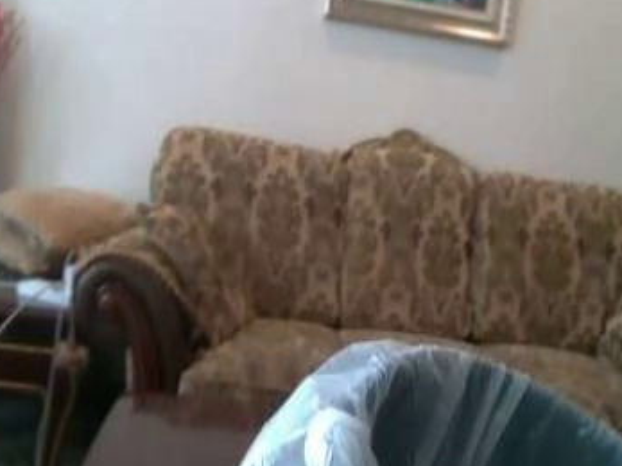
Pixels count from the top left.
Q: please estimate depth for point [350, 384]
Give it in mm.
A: It's 292 millimeters away.
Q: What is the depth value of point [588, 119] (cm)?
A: 273.2 centimeters, roughly.
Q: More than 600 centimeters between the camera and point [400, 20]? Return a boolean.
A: False
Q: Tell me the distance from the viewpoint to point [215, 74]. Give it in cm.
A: Roughly 258.1 centimeters.
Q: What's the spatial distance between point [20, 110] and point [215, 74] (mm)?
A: roughly 843 millimeters
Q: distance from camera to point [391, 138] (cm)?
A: The camera is 256.8 centimeters from point [391, 138].
